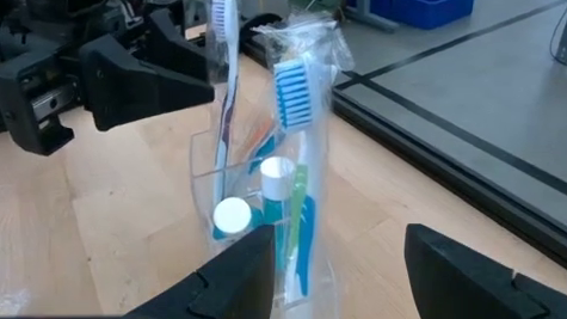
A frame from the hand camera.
Prompt: Suppose you skip the blue-bristled toothbrush @ x=296, y=83 except when it is nearer the camera than the white cap @ x=233, y=214. Do you skip the blue-bristled toothbrush @ x=296, y=83?
[A] yes
[B] no
Response: [B]

Prompt: Moving straight at a fixed speed, which of the blue-bristled toothbrush @ x=296, y=83 or the white cap @ x=233, y=214 would take the camera more seconds to touch?
[A] the white cap
[B] the blue-bristled toothbrush
Response: [A]

Prompt: Pushing a blind up over this picture from the bottom, which disappears first: the white cap @ x=233, y=214 or the blue-bristled toothbrush @ x=296, y=83?
[A] the blue-bristled toothbrush
[B] the white cap
Response: [B]

